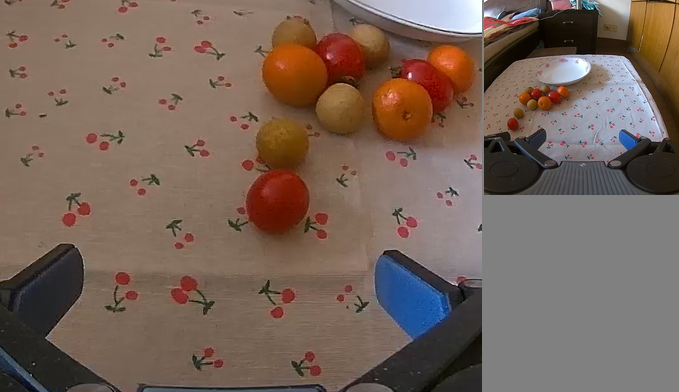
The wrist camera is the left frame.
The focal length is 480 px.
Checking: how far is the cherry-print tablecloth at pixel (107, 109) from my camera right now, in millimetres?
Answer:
247 mm
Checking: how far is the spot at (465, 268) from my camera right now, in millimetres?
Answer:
219 mm
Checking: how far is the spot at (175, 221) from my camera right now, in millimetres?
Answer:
218 mm
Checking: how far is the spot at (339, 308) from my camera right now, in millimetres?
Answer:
204 mm
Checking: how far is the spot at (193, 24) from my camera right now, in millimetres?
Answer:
290 mm
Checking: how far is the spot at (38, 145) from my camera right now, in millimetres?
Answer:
229 mm
